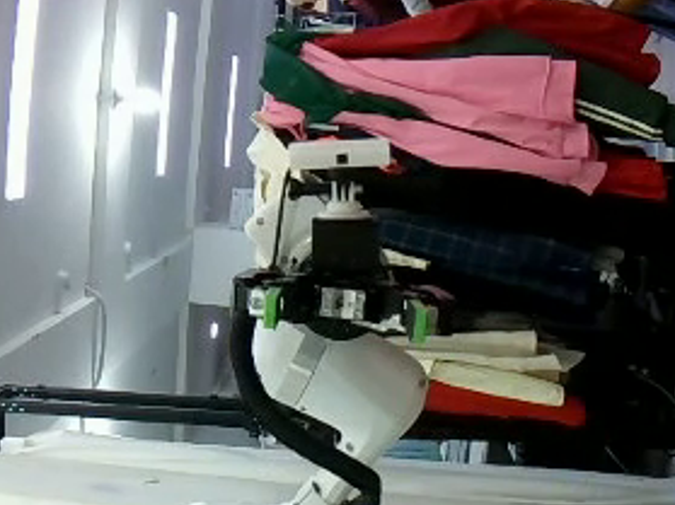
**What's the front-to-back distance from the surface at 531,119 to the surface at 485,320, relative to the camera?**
Something like 0.26m.

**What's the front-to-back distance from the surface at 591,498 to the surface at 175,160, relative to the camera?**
Something like 2.82m.

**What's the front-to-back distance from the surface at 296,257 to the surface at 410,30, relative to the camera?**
Something like 1.11m.

